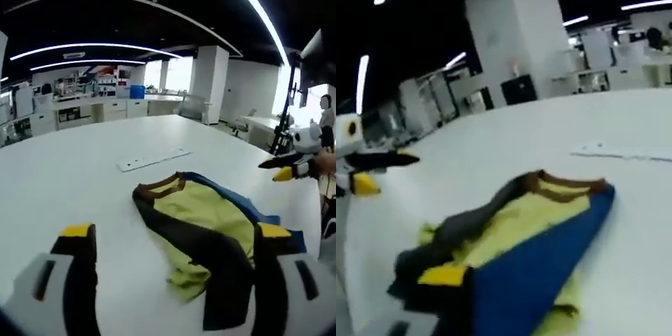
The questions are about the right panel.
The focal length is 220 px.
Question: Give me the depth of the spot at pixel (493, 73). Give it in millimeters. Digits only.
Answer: 2979

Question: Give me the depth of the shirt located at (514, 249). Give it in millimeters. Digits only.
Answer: 220

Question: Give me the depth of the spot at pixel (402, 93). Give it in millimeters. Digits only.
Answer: 5021

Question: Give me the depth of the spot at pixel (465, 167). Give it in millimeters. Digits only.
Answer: 633

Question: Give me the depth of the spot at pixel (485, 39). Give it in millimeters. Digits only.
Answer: 2794

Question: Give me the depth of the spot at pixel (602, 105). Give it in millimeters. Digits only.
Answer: 706

